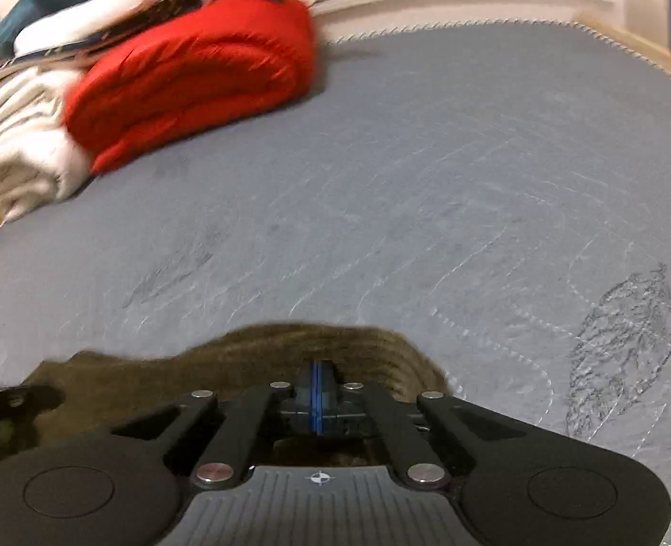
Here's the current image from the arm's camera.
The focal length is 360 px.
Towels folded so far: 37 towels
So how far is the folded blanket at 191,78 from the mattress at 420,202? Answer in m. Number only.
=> 0.523
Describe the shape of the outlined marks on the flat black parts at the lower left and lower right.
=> They are round, like circles or slight ovals.
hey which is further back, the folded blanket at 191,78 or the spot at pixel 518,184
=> folded blanket at 191,78
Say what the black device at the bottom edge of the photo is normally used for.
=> Gripping objects
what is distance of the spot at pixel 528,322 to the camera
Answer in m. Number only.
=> 0.217
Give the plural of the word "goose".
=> Geese
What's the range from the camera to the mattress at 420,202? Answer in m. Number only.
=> 0.332
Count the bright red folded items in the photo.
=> One
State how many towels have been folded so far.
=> 37 towels have been folded so far.
